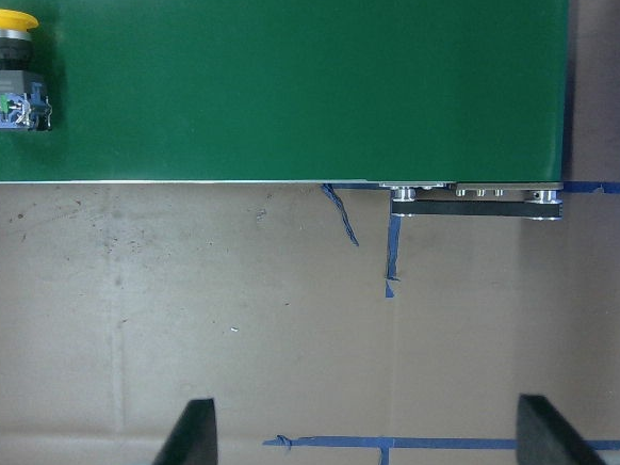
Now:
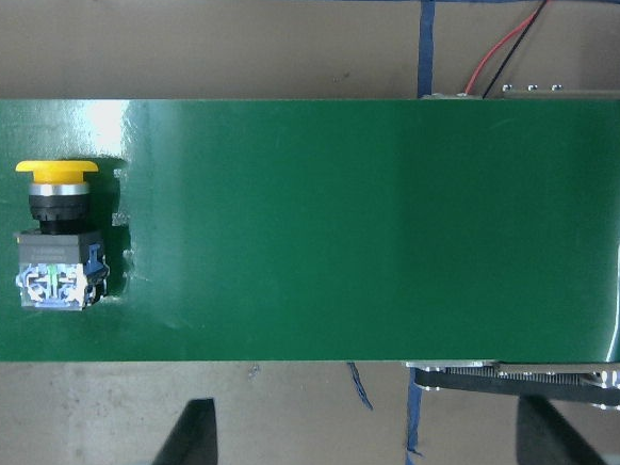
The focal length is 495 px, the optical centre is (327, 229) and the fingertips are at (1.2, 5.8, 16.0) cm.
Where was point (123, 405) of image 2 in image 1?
[153, 243]
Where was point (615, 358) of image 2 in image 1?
[550, 179]
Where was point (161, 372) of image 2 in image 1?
[184, 216]
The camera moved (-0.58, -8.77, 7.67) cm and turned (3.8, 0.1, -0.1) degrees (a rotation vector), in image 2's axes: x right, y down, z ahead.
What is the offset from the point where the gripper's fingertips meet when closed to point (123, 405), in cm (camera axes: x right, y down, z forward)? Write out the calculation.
Same point in image 1: (153, 243)
Lens distortion: small
Without the rotation = (153, 243) rotated by (-3.8, -0.1, 0.1) degrees = (151, 276)
Disparity in y = 276 - 405 = -129 px
Pixels from centre = 276 - 229 = 47 px
Depth = (focal length * move down - pixels from centre * move ahead) / disparity = (495 * (-8.77) - 47 * 7.67) / (-129) = (-4341.15 - 360.49) / (-129) = -4701.64 / (-129) = 36.4 cm
Right of the camera = (x - centre x) * depth / focal length = (123 - 327) * 36.4 / 495 = -15.0 cm
Down from the camera = (y - centre y) * depth / focal length = (405 - 229) * 36.4 / 495 = 12.9 cm
From the fingertips = (right, down, depth) - fingertips = (-15.0, 12.9, 36.4) - (1.2, 5.8, 16.0) = (-16.2, 7.1, 20.4) cm
Would the fingertips close on that exact spot? no
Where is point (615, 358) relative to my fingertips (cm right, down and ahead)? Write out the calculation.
Same point in image 1: (550, 179)
Lens distortion: small
Without the rotation = (550, 179) rotated by (-3.8, -0.1, 0.1) degrees = (548, 212)
Disparity in y = 212 - 358 = -146 px
Pixels from centre = 212 - 229 = -17 px
Depth = (focal length * move down - pixels from centre * move ahead) / disparity = (495 * (-8.77) - (-17) * 7.67) / (-146) = (-4341.15 - (-130.39)) / (-146) = -4210.76 / (-146) = 28.8 cm
Right of the camera = (x - centre x) * depth / focal length = (615 - 327) * 28.8 / 495 = 16.8 cm
Down from the camera = (y - centre y) * depth / focal length = (358 - 229) * 28.8 / 495 = 7.5 cm
From the fingertips = (right, down, depth) - fingertips = (16.8, 7.5, 28.8) - (1.2, 5.8, 16.0) = (15.6, 1.7, 12.8) cm
Would the fingertips close on that exact spot? no
